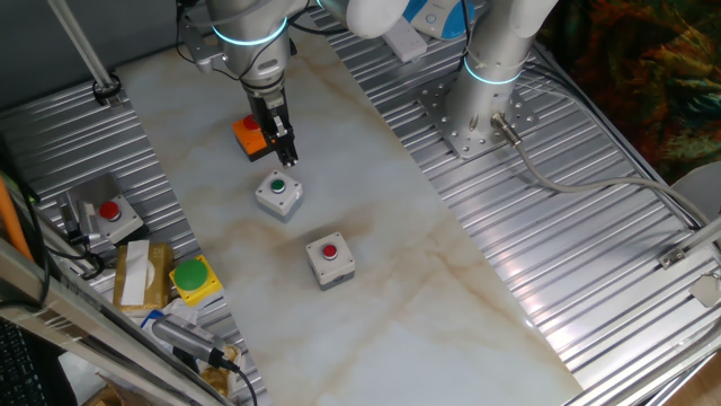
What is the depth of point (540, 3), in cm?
90.0
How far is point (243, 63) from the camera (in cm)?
71.3
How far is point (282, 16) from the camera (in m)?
0.685
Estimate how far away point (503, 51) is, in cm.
100.2
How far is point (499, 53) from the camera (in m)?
1.008
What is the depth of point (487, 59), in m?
1.031
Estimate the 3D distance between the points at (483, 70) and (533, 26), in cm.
13.3
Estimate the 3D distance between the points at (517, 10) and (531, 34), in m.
0.101
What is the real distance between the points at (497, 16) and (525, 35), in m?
0.070
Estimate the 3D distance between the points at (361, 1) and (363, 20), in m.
0.024
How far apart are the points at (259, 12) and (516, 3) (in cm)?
47.2
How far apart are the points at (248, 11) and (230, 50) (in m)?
0.081
